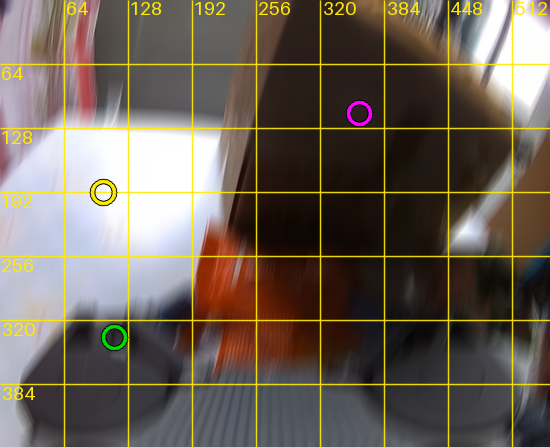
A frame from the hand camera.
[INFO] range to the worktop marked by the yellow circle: 9.1 inches
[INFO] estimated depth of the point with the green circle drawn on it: 3.3 inches
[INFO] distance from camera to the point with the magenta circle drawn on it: 5.8 inches
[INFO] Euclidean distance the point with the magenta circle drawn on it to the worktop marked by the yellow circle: 9.9 inches
